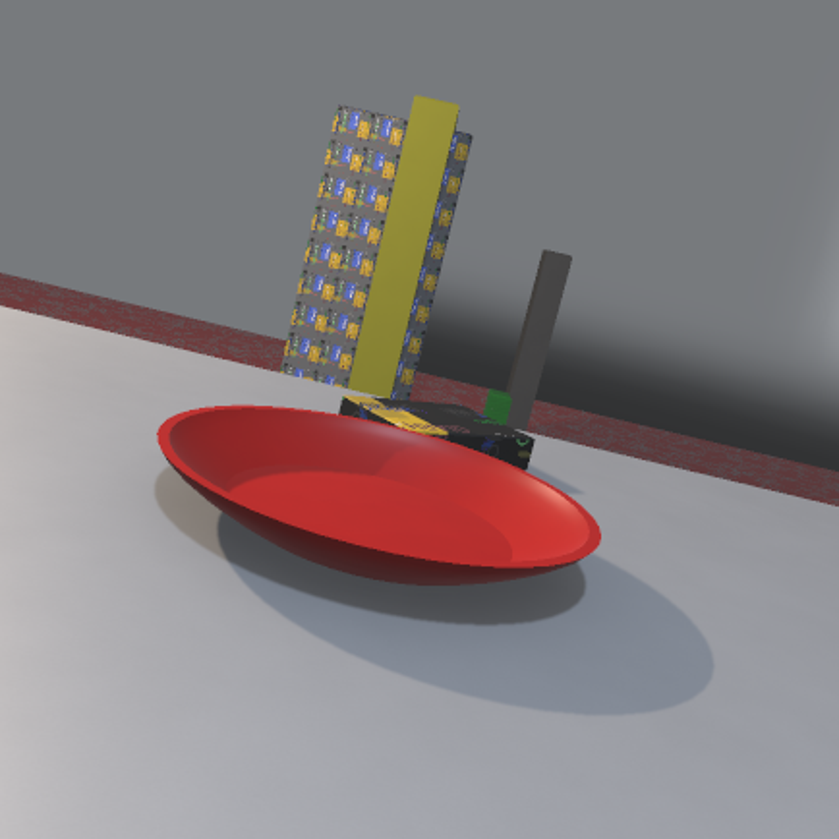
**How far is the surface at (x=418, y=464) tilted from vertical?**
~57 deg.

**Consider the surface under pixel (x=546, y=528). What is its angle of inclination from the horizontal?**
~34 deg.

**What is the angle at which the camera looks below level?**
~12 deg.

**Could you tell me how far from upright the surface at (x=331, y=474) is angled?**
~88 deg.

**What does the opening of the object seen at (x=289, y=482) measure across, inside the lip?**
~0.14m.

